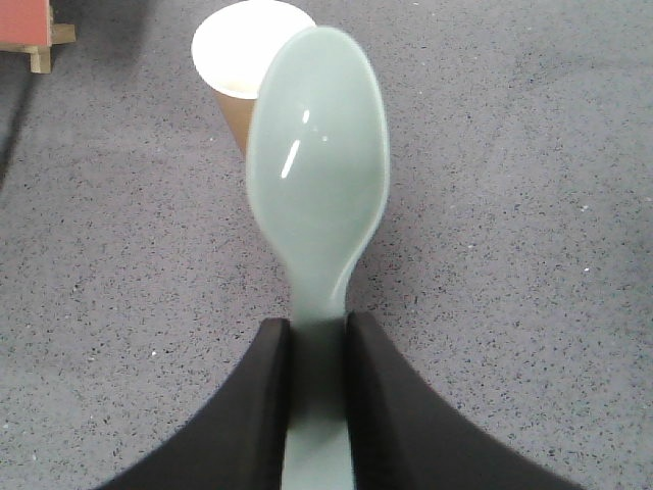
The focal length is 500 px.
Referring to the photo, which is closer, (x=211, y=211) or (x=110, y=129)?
(x=211, y=211)

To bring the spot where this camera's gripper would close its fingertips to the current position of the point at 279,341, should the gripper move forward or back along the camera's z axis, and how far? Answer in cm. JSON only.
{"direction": "back", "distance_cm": 1.9}

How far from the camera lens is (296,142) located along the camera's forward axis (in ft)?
0.466

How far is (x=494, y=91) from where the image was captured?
0.480m

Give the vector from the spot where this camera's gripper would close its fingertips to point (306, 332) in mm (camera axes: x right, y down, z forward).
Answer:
(-3, -5, -4)

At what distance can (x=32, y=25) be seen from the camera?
0.337 m

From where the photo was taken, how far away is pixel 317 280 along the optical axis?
0.418 ft

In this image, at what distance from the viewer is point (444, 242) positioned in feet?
1.356

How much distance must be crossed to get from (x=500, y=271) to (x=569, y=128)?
159mm

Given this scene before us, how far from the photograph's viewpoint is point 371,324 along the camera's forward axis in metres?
0.110

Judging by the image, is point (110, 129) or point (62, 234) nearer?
point (62, 234)

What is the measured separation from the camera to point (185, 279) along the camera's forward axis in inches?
16.19

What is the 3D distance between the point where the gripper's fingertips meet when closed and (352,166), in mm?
52

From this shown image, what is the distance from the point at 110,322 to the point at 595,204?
404 millimetres

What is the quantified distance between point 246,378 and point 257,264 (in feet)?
1.078

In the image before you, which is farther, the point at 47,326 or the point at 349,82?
the point at 47,326

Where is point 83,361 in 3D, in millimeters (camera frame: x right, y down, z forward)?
(-177, 105, 384)

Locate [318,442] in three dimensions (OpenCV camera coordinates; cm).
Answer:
(0.0, 4.9, 11.2)

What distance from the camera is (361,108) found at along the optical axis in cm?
14.7

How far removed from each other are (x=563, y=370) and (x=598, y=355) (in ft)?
0.093

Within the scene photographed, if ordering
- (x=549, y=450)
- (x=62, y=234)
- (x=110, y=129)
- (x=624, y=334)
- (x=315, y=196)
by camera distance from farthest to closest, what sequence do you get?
(x=110, y=129), (x=62, y=234), (x=624, y=334), (x=549, y=450), (x=315, y=196)

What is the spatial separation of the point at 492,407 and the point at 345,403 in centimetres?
28.3

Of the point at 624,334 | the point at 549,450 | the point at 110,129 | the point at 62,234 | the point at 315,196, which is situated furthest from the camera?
the point at 110,129

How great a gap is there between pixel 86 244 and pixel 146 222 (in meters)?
0.052

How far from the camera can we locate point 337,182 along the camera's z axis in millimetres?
141

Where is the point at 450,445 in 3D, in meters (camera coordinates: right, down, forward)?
(0.018, 0.030, 0.068)

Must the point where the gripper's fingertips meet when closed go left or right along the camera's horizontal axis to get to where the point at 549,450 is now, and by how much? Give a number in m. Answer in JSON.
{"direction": "right", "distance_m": 0.155}
